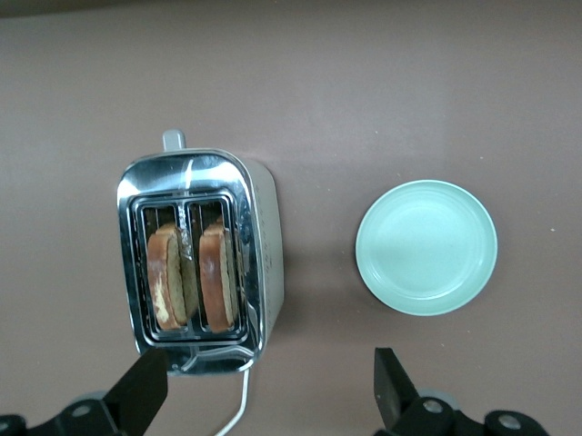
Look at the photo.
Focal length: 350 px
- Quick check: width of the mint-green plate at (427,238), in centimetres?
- Close to 19.9 cm.
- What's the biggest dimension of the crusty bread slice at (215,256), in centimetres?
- Somewhere around 10.9 cm.
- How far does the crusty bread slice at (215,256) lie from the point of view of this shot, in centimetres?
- 33.3 cm.
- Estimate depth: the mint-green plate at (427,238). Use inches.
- 20.4 in, roughly.
